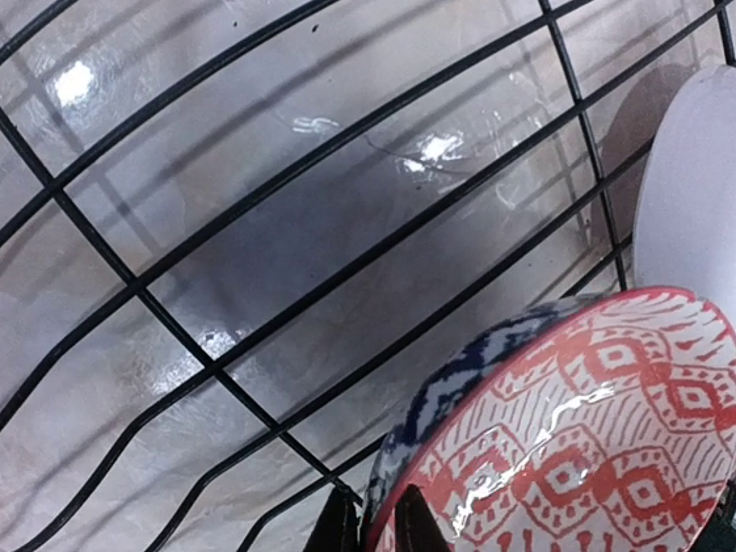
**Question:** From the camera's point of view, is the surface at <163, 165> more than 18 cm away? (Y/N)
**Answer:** N

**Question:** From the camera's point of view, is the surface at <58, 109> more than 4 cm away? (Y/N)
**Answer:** Y

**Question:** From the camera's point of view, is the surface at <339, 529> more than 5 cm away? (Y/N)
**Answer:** Y

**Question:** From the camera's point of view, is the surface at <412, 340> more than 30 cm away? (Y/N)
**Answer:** N

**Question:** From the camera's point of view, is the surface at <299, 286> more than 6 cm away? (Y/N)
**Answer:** Y

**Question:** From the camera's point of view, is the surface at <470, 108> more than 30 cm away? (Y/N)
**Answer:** N

